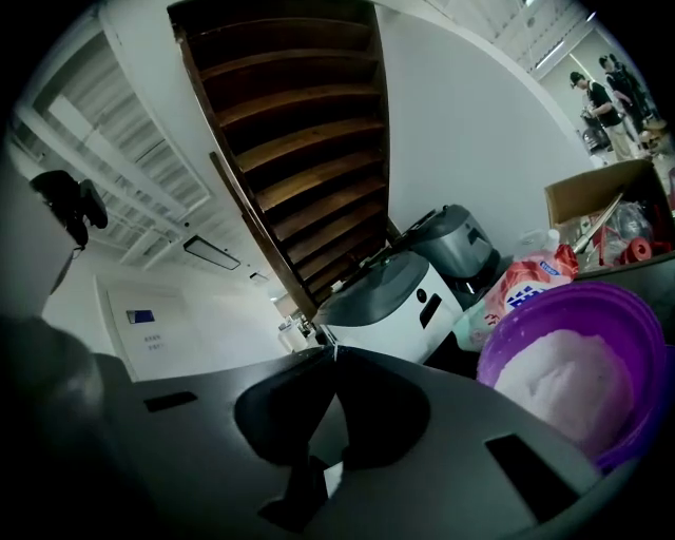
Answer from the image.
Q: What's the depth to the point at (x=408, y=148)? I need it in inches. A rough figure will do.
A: 41 in
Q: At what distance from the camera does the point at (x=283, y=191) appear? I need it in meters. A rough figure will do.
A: 1.00 m
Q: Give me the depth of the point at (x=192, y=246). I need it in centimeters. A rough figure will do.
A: 132 cm
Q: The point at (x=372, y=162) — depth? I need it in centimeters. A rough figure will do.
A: 122 cm
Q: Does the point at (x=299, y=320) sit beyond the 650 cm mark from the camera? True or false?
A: False
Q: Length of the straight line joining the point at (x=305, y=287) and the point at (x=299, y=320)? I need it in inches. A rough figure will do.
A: 154 in
